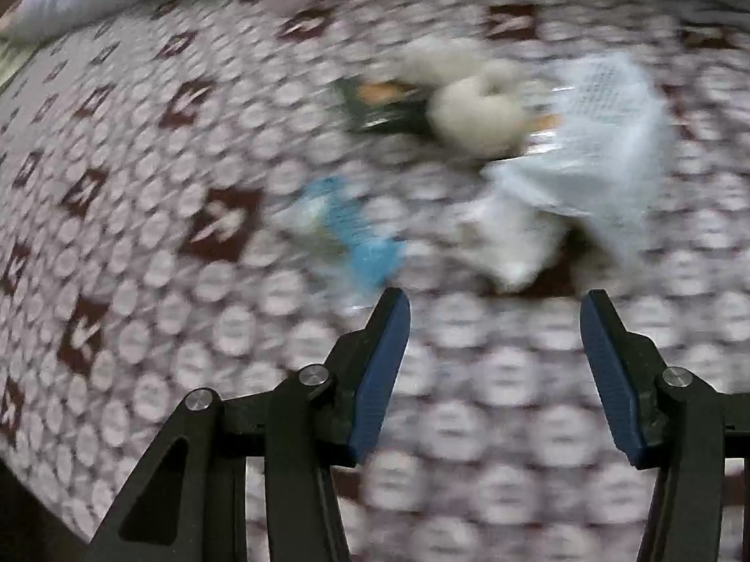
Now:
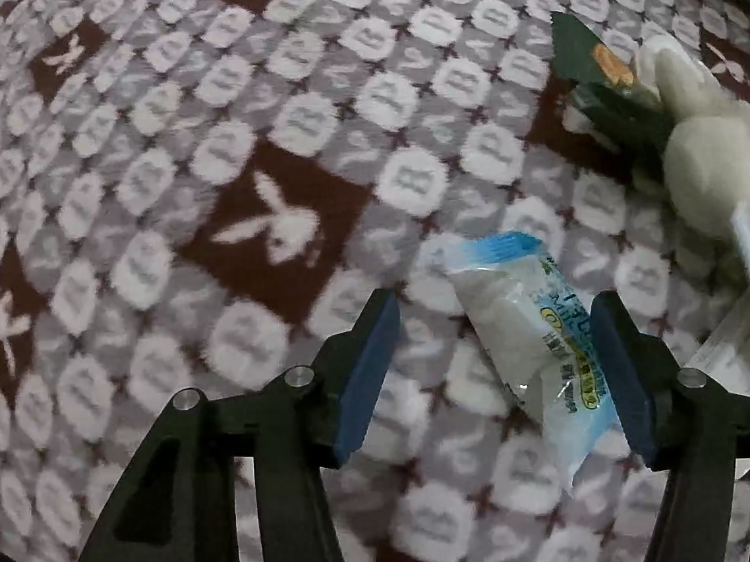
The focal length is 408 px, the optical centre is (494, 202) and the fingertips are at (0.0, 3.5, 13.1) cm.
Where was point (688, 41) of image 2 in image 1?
[473, 21]
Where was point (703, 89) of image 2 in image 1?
[449, 63]
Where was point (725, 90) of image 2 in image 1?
[495, 46]
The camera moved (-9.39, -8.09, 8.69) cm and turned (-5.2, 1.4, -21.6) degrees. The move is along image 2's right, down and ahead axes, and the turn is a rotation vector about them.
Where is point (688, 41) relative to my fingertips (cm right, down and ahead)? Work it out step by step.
Match in image 1: (473, 21)
Lens distortion: too large to triangulate
Depth ≈ 24.1 cm
Right of the camera ≈ 13.3 cm
Down from the camera ≈ -11.1 cm
From the fingertips = (right, down, depth) − fingertips = (13.3, -11.1, 24.1) − (0.0, 3.5, 13.1) = (13.3, -14.6, 11.0) cm
Is that point where the fingertips would close? no
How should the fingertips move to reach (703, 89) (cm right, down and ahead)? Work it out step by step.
Match in image 1: (449, 63)
Lens distortion: too large to triangulate
Depth ≈ 15.0 cm
Right of the camera ≈ 8.8 cm
Down from the camera ≈ -4.8 cm
From the fingertips = (right, down, depth) − fingertips = (8.8, -4.8, 15.0) − (0.0, 3.5, 13.1) = (8.8, -8.3, 1.9) cm
Is that point where the fingertips would close? no
